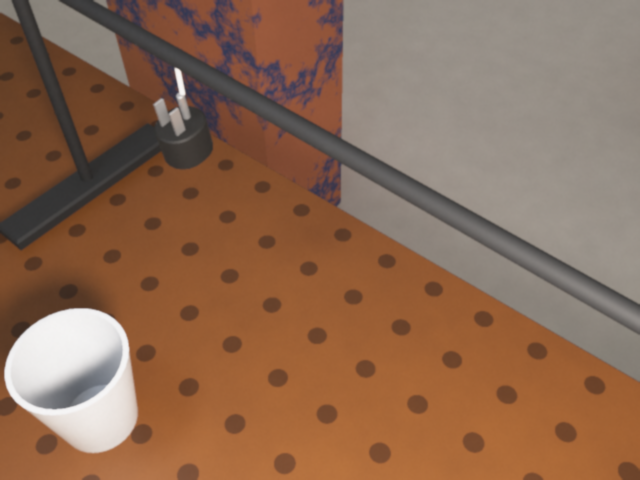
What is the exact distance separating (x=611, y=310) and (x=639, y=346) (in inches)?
56.68

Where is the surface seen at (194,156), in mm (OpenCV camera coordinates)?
(-74, -49, 417)

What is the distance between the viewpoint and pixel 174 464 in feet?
1.481

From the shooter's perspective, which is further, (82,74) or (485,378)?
(82,74)

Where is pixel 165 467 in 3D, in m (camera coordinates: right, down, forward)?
(-0.098, 0.144, 0.450)

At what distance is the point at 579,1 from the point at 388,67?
76.3 cm

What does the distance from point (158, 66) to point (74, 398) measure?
1145mm

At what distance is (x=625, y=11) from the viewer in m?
2.392

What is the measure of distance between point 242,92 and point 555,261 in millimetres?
172

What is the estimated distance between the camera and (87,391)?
0.481 meters

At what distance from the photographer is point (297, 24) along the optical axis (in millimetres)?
1312

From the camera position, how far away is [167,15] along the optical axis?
4.470 feet

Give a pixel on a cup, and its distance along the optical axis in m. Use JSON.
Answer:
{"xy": [73, 376], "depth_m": 0.468}

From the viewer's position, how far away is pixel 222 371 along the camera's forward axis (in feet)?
1.619

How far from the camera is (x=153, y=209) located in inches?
23.28

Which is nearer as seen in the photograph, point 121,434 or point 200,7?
point 121,434

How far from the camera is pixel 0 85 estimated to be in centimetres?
69.9

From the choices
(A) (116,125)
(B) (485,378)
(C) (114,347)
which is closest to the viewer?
(C) (114,347)
